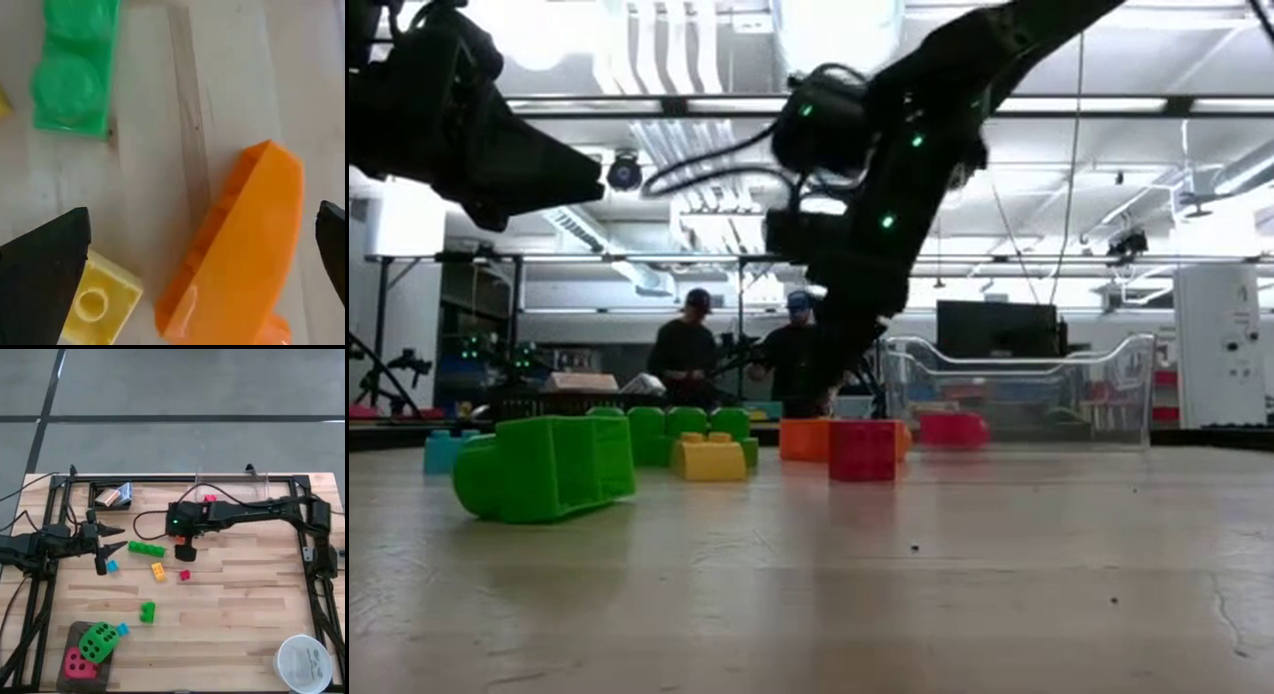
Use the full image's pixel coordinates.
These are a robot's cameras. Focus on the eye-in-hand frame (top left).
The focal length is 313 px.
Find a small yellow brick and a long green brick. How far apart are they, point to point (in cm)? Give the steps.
Small yellow brick: at (96, 304), depth: about 13.5 cm
Long green brick: at (73, 74), depth: about 12.7 cm
Difference across the image: about 9.8 cm
Depth difference = 13.5 - 12.7 = 0.8 cm
Straight-line distance = sqrt(difference across the image^2 + depth difference^2) = sqrt(9.8^2 + 0.8^2) = 9.8 cm
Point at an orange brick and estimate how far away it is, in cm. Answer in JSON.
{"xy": [238, 246], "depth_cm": 13.5}
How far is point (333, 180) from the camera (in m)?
0.180
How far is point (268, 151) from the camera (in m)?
0.141
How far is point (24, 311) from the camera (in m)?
0.068
